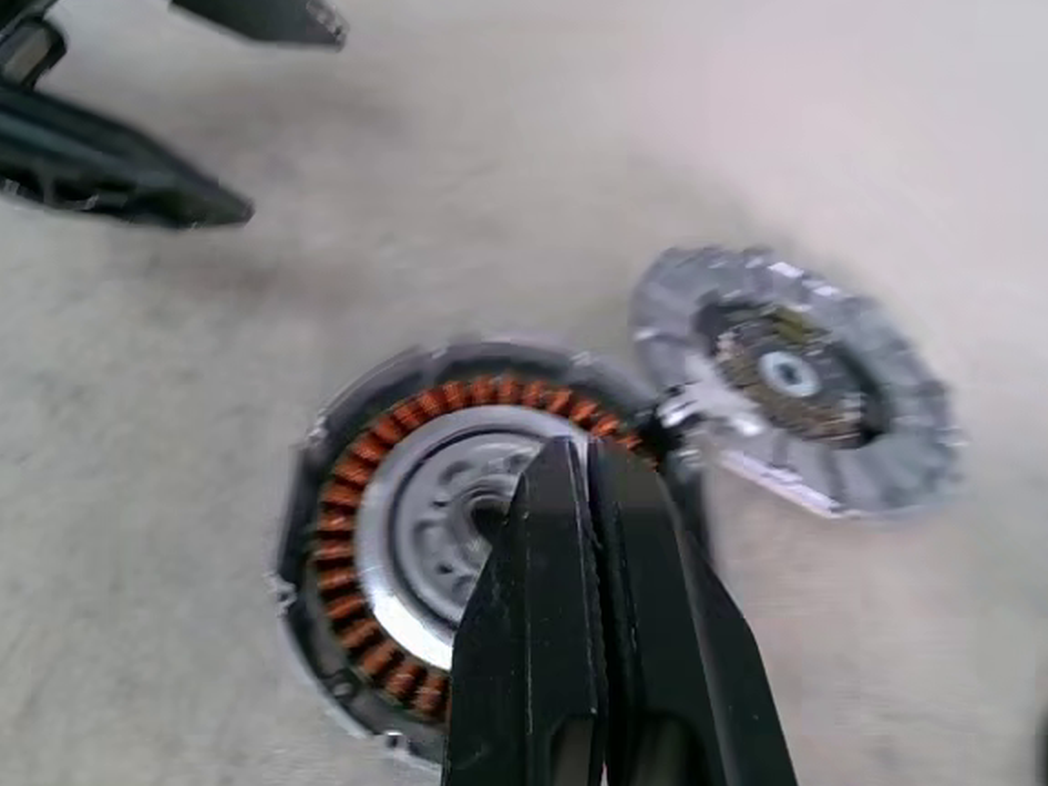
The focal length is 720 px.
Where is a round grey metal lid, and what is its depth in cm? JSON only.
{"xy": [808, 391], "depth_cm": 16.8}
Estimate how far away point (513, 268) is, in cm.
20.5
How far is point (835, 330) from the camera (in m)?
0.184
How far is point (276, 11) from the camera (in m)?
0.199
